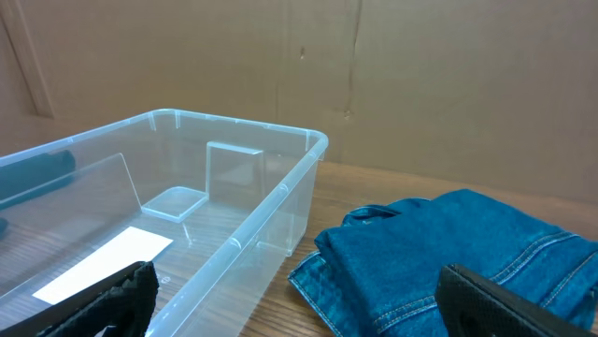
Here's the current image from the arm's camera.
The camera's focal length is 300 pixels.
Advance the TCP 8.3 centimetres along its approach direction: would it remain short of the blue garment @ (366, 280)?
yes
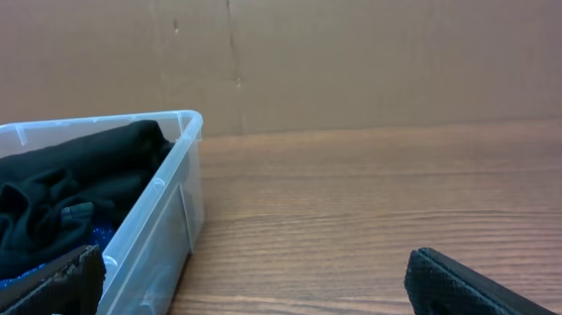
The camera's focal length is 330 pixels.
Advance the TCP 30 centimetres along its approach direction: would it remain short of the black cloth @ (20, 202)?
no
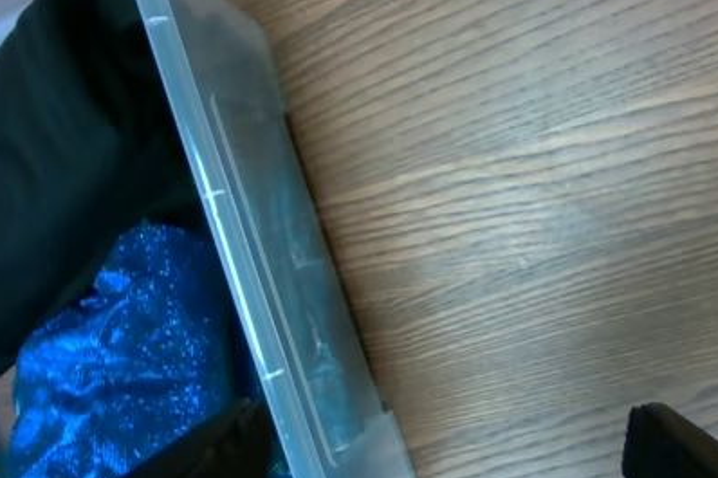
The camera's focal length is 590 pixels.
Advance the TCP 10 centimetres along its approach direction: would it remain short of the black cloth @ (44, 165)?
yes
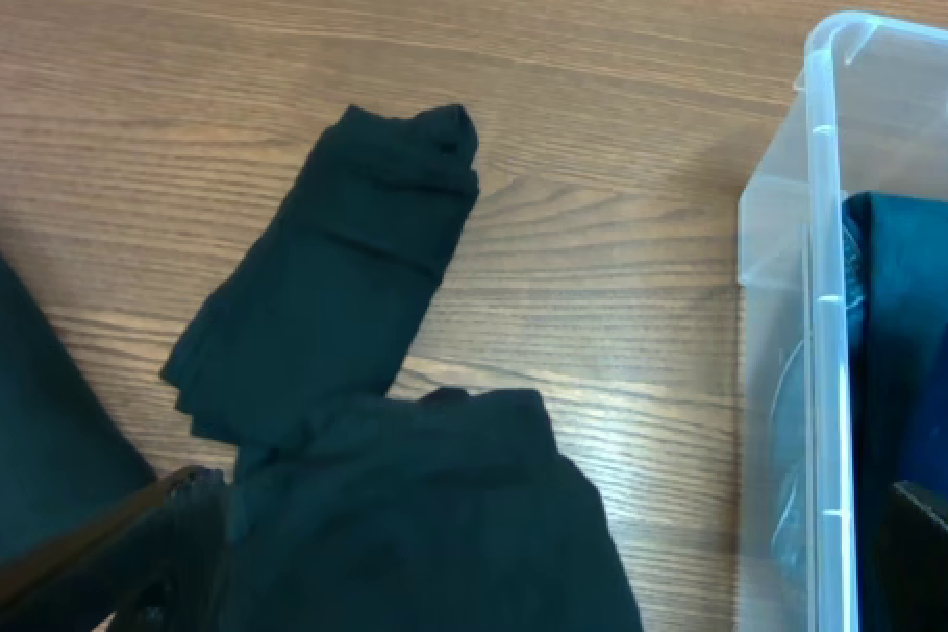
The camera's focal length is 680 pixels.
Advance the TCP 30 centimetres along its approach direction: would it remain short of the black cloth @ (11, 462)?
no
